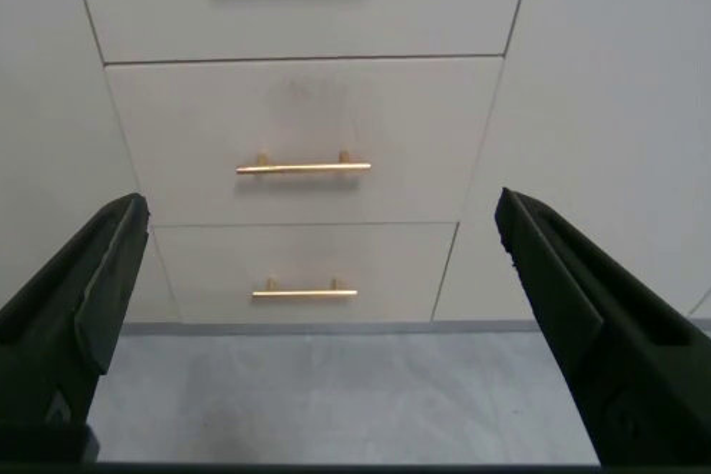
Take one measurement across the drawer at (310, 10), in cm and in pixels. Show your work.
Real span ≈ 42.1 cm
Opposite edges: (90, 10), (514, 10)
Span in pixels = 514 - 90 = 424 px
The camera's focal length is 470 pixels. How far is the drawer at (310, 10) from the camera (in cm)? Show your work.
Distance from the camera = focal length * real span / span in pixels = 470 * 42.1 / 424 = 46.7 cm
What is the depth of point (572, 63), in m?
0.51
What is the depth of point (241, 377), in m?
0.78
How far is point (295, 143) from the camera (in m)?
0.57
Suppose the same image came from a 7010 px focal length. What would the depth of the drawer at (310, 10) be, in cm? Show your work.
Distance from the camera = focal length * real span / span in pixels = 7010 * 42.1 / 424 = 696.0 cm
